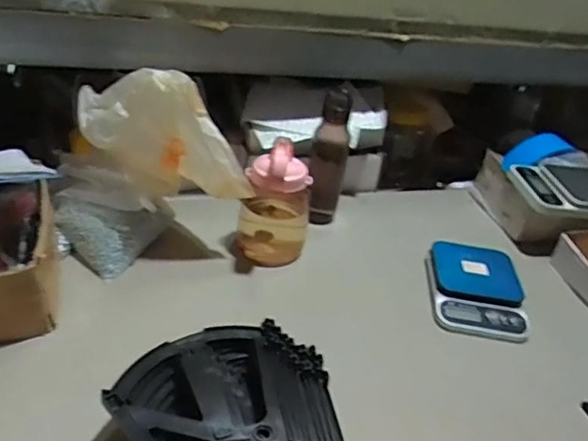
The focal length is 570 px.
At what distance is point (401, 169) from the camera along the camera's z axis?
4.555ft

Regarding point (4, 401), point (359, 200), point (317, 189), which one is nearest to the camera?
point (4, 401)

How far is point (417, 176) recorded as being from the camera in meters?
1.368

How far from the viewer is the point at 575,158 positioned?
4.258ft

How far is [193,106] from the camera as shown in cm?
81.4

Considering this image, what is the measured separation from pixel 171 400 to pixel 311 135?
0.558 meters

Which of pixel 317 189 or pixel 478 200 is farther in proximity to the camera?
pixel 478 200

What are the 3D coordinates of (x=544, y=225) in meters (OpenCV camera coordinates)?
(0.534, 0.011, 1.216)

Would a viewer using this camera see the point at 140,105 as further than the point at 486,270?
No

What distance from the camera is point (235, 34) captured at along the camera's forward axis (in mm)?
977

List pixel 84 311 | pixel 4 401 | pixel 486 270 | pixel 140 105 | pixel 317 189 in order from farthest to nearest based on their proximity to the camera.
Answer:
pixel 317 189, pixel 486 270, pixel 140 105, pixel 84 311, pixel 4 401

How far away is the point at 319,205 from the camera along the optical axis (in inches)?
42.92

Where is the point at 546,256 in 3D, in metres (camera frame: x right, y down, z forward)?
(0.506, 0.072, 1.146)

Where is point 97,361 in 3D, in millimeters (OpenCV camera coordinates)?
(-252, 180, 732)

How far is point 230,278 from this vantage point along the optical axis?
0.912 m

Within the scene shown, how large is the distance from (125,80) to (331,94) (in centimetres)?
35.3

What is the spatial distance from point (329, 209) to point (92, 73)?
508 mm

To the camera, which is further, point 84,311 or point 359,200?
point 359,200

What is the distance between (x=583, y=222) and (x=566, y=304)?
19.4 cm

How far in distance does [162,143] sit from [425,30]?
0.547 meters

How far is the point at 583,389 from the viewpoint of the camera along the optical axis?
0.768 m

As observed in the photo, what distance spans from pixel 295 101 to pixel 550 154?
60.6 cm

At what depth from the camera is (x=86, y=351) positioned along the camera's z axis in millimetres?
740
